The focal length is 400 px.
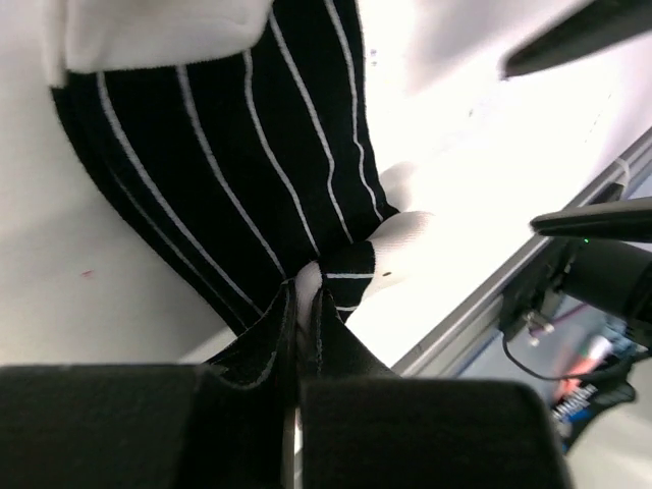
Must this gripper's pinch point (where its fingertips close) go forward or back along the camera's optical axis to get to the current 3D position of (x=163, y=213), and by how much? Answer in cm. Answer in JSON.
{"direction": "back", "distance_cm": 3.9}

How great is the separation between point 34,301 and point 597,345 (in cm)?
81.6

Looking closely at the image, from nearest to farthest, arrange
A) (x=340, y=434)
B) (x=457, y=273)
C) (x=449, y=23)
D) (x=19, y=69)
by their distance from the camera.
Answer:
(x=340, y=434) → (x=19, y=69) → (x=449, y=23) → (x=457, y=273)

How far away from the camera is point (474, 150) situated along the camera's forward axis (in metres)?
0.210

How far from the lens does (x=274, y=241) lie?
0.138 meters

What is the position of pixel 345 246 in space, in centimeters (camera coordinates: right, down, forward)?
(0.8, 0.0, 15.1)

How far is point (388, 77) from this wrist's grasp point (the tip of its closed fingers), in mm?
87

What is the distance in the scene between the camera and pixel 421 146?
179 millimetres

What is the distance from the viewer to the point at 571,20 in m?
0.093

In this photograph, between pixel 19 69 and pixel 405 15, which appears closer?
pixel 19 69

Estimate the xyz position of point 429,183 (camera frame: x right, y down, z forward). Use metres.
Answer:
(0.051, -0.031, 0.195)

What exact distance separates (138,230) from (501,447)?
105 millimetres

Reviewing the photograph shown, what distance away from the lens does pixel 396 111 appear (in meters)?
0.161

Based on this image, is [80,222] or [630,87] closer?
[80,222]

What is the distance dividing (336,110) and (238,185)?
4.2 cm

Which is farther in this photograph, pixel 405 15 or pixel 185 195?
pixel 405 15

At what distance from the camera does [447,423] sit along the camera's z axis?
0.031m

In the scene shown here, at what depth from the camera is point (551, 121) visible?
257mm

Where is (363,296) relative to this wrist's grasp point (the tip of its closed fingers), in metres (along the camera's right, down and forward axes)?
(0.021, 0.002, 0.008)

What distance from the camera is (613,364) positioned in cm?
67.7

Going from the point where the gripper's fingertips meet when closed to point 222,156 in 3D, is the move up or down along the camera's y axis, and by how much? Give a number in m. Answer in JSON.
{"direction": "up", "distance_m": 0.044}

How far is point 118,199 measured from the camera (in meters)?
0.103

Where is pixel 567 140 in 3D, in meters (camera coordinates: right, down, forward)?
(0.177, -0.078, 0.288)

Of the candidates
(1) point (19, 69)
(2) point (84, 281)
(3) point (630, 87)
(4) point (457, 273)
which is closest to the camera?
(1) point (19, 69)

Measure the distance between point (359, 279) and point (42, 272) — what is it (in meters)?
0.096

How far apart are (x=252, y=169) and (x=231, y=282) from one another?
39mm

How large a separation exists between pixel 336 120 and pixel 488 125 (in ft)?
0.372
